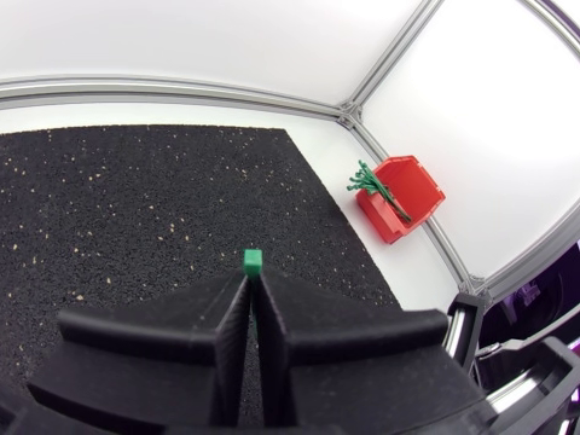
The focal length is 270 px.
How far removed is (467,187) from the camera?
66.3 centimetres

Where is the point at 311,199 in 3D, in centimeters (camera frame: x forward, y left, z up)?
(48.5, -3.8, 3.1)

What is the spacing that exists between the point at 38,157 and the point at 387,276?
0.603m

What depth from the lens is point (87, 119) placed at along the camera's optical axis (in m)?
0.317

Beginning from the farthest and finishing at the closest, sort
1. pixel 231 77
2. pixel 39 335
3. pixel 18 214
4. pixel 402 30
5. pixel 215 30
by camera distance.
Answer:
pixel 402 30
pixel 231 77
pixel 215 30
pixel 18 214
pixel 39 335

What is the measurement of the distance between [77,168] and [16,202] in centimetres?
9.5

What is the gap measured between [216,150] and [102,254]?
254 mm

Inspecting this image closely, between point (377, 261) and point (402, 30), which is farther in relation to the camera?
point (402, 30)

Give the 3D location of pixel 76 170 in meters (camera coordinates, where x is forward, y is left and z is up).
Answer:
(0.258, 0.259, 0.053)

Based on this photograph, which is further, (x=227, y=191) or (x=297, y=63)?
(x=297, y=63)

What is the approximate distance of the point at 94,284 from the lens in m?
0.211

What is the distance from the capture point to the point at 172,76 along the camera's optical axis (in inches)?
17.34

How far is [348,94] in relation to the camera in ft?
2.687

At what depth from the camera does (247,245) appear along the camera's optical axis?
1.143ft

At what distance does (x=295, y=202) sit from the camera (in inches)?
17.95

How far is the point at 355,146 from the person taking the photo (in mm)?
804

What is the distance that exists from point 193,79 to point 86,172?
0.313 m
